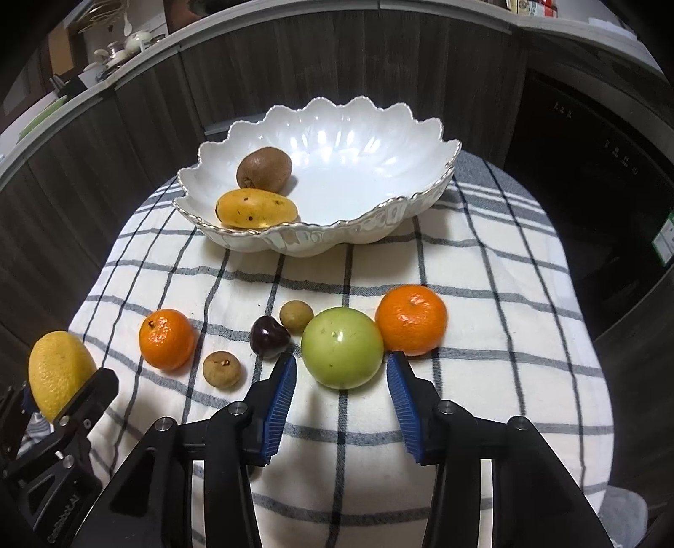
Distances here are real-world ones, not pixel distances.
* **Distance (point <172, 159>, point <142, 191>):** 22.1 cm.
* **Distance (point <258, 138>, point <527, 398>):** 40.8 cm.
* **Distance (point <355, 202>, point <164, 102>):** 88.6 cm.
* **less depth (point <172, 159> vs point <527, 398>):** Point <527, 398>.
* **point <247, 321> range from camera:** 19.2 cm.
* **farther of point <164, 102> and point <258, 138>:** Point <164, 102>.
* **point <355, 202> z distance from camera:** 25.4 cm.
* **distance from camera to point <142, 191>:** 82.0 cm.
